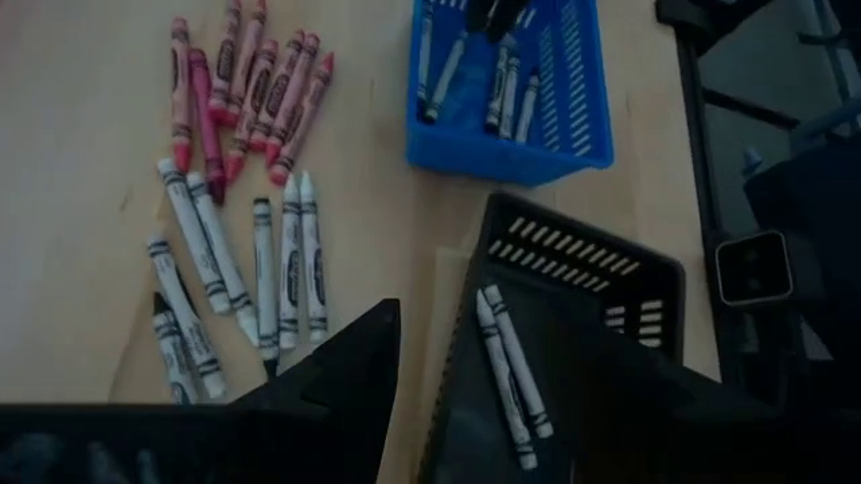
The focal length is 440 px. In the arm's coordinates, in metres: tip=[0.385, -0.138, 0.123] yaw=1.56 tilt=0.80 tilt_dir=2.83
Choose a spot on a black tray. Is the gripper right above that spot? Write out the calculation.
Black tray: pixel (572, 335)
Where the gripper would land: (382, 377)
Gap right in the image ≈ 0.010 m
Gap up in the image ≈ -0.008 m, after correcting for the viewing angle (in raw pixels, the point is above the landing spot)
Image right, in the arm's axes = (cos(yaw), sin(yaw)) = (cos(1.56), sin(1.56)) = (0.011, 1.000)
Image up, in the arm's axes = (-sin(yaw), cos(yaw)) = (-1.000, 0.011)
Move = gap right · image right + gap up · image up = 0.010 · (0.011, 1.000) + (-0.008) · (-1.000, 0.011) = (0.008, 0.010) m
New position = tip + move = (0.385, -0.138) + (0.008, 0.010) = (0.393, -0.128) m
Length of the move = √(0.008² + 0.010²) = 0.013 m
Lined up (within 0.02 m)? 0.013 < 0.02, so yes
